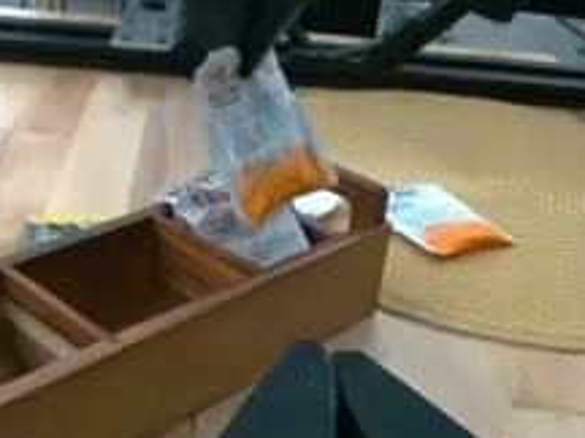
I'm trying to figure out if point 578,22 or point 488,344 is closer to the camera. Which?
point 488,344
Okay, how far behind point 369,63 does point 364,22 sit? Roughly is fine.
12 cm
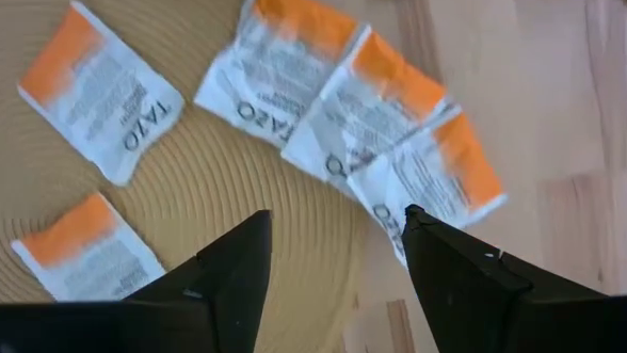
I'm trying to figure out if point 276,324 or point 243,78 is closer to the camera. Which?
point 243,78
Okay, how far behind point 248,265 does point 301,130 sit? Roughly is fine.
11 cm
